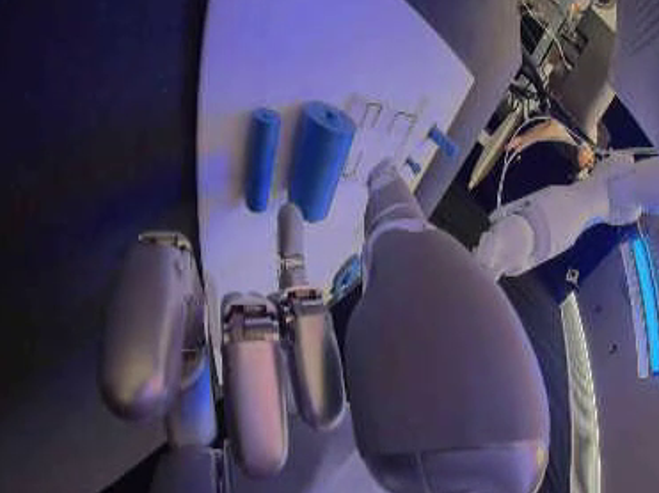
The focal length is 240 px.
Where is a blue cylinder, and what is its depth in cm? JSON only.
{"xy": [325, 135], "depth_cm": 11.8}
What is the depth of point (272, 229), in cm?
18.1
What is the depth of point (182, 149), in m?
0.093
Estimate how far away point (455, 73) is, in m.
0.238
